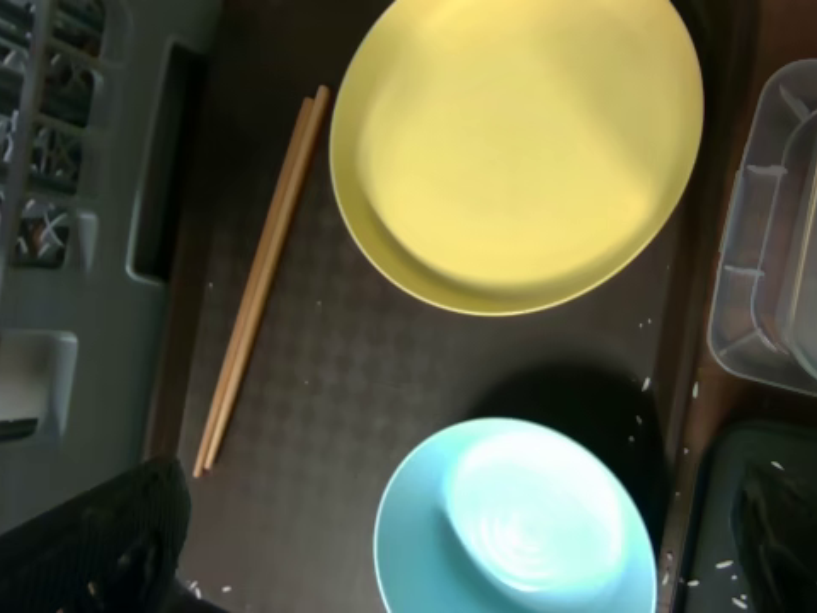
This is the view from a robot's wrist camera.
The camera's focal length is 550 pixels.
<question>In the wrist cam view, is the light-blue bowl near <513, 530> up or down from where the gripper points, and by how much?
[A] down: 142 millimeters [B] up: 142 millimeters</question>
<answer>A</answer>
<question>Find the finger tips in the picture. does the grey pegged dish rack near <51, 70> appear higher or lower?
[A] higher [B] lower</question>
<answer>A</answer>
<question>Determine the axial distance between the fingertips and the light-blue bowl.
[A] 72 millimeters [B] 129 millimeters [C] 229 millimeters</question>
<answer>B</answer>
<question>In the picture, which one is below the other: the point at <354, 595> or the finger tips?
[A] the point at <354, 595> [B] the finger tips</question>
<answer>A</answer>
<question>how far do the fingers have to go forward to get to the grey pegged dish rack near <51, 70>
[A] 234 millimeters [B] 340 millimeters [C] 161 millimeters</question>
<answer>A</answer>
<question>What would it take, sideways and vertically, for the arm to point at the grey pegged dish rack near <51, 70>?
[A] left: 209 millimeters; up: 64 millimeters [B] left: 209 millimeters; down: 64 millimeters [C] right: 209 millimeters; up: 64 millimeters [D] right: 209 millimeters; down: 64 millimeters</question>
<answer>A</answer>
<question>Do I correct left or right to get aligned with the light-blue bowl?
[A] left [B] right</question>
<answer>B</answer>
